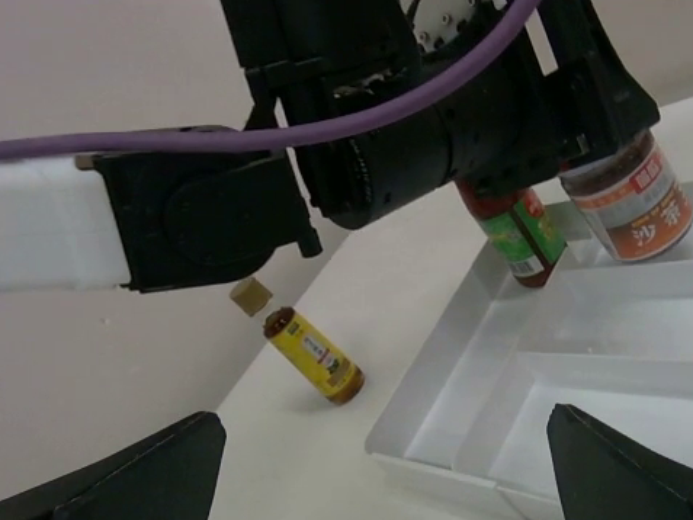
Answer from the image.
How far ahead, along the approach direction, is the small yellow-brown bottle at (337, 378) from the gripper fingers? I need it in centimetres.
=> 25.0 centimetres
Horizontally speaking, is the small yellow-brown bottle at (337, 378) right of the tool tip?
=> No
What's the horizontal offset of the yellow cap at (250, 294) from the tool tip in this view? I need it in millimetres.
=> Left: 127 millimetres
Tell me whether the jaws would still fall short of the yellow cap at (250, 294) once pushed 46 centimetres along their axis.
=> No
